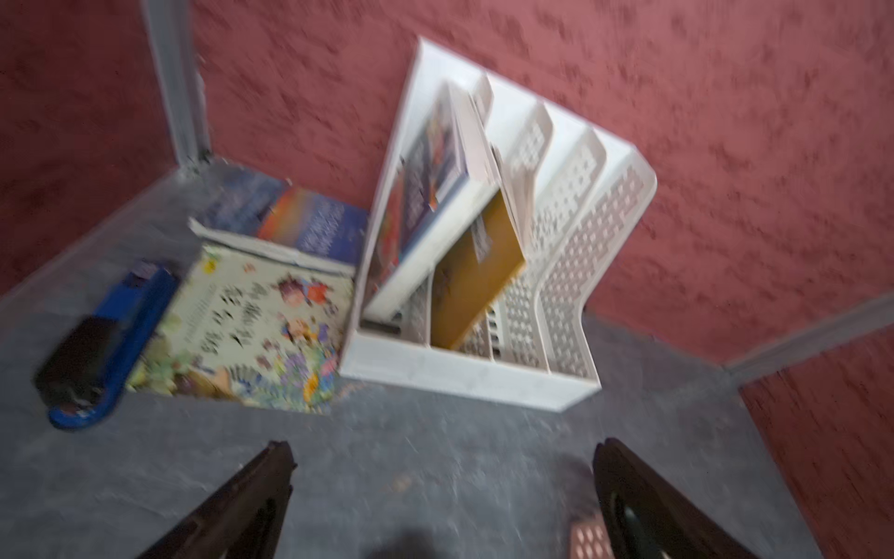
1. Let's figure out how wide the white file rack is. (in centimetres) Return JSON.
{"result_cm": 33.9}
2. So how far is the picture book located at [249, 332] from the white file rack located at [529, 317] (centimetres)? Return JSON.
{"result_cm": 37.4}
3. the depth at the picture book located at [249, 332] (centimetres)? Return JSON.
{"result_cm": 36.1}
